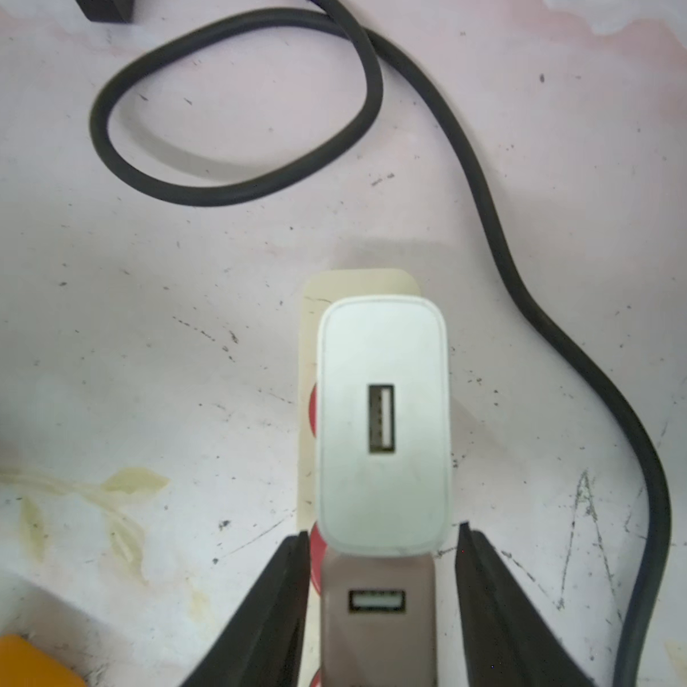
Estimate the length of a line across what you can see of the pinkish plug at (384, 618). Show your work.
Physical size: about 2.4 cm
Opposite edges: (321, 618), (435, 618)
Apparent size = 435 - 321 = 114 px
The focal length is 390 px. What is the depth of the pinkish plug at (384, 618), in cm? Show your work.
Depth = focal length * physical size / apparent size = 390 * 2.4 / 114 = 8.2 cm
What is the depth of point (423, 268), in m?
0.171
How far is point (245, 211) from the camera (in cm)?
17.8
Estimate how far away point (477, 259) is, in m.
0.170
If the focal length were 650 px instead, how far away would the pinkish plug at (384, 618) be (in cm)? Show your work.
Depth = focal length * physical size / apparent size = 650 * 2.4 / 114 = 13.7 cm
